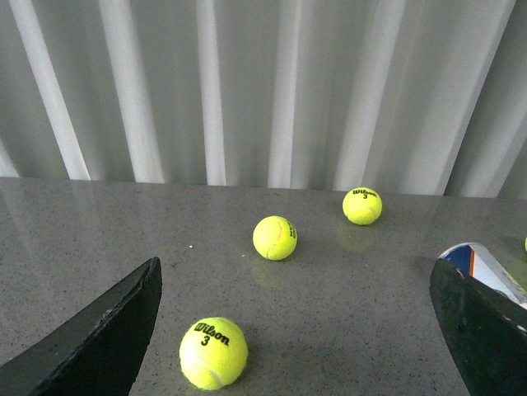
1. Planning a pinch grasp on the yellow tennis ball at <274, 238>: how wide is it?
About 6.6 cm across.
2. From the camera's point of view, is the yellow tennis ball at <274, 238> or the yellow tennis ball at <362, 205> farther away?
I'd go with the yellow tennis ball at <362, 205>.
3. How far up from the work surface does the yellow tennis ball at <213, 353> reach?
It's 6.0 cm tall.
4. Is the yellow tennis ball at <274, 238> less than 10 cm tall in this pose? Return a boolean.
true
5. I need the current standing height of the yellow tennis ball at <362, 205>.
I'd say 5.8 cm.
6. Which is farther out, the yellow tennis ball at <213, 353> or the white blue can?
I think the white blue can.
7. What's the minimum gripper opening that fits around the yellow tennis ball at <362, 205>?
Roughly 6.7 cm.
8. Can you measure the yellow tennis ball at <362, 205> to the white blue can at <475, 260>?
Close to 20.4 cm.
